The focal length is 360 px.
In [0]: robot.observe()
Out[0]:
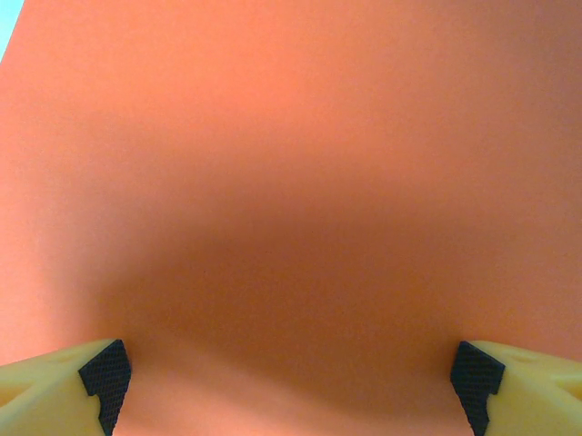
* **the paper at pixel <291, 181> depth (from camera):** 8 cm.
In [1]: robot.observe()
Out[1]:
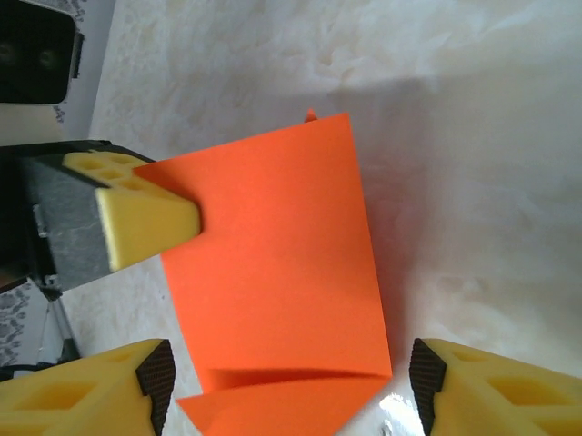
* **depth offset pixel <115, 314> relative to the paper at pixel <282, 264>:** 26 cm.
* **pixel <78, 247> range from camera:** 15 cm.
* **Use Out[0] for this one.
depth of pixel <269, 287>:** 9 cm.
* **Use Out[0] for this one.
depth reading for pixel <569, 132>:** 8 cm.
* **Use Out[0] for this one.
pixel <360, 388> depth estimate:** 9 cm.
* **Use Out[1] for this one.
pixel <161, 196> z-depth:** 15 cm.
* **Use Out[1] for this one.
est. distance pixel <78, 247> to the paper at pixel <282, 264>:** 8 cm.
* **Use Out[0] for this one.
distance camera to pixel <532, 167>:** 8 cm.
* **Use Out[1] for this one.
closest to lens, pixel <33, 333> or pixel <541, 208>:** Pixel <541, 208>.
